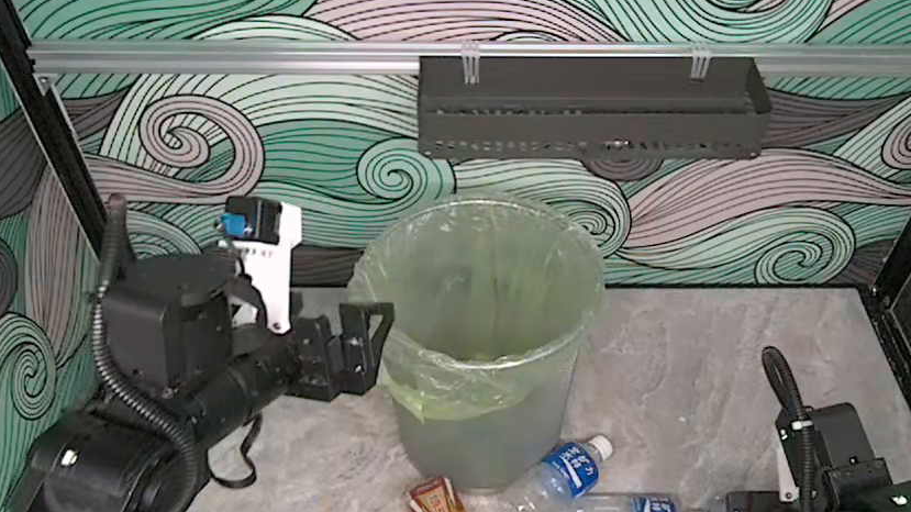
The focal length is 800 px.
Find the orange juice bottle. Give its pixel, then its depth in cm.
(433, 503), 93.4 cm
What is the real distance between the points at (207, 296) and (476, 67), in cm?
60.5
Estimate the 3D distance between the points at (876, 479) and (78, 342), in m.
1.02
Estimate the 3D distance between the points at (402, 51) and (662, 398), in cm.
57.1
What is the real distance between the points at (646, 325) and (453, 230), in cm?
39.4
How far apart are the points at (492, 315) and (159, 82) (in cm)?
51.9
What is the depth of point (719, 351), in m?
1.16
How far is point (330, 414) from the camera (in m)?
1.07
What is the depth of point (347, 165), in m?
1.11
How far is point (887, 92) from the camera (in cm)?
102.3
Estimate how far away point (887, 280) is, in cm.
123.8
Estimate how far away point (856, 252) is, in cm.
123.5
